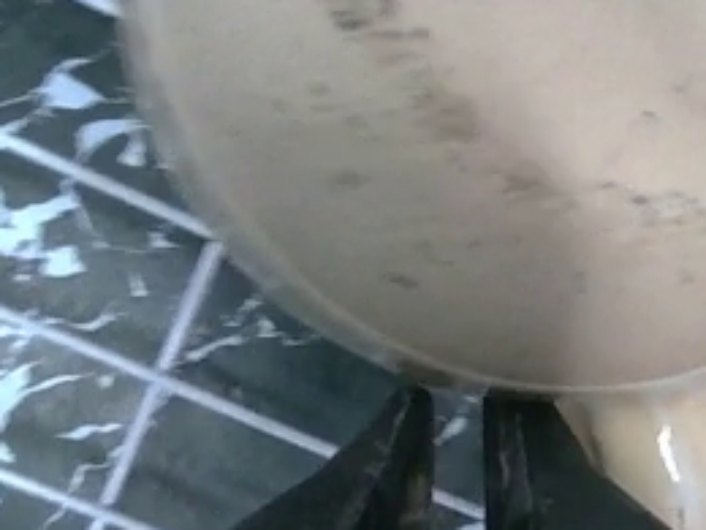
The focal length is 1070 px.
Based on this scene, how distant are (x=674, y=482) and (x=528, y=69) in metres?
0.057

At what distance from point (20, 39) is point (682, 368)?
0.516 ft

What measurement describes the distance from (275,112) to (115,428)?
147mm

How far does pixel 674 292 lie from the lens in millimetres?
101

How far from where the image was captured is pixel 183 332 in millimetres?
229

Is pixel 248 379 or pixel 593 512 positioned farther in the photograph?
pixel 248 379

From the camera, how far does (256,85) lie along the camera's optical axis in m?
0.099

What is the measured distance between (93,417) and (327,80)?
0.502ft

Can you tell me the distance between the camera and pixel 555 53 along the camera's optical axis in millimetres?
91

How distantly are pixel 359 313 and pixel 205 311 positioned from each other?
124mm

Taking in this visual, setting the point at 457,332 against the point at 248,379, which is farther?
the point at 248,379

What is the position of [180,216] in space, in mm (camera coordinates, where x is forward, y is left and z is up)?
(225, 34, 10)

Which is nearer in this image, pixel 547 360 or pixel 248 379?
pixel 547 360

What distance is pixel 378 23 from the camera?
9.2 cm

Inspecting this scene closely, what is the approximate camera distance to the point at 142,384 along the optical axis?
231mm

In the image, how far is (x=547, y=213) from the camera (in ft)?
0.316

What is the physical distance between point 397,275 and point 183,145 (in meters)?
0.025

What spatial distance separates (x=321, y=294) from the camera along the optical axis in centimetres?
10.9

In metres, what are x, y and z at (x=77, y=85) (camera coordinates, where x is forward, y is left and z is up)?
(0.221, 0.053, 0.035)

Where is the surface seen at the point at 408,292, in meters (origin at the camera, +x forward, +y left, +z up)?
(0.105, -0.006, -0.003)

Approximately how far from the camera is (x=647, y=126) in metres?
0.092
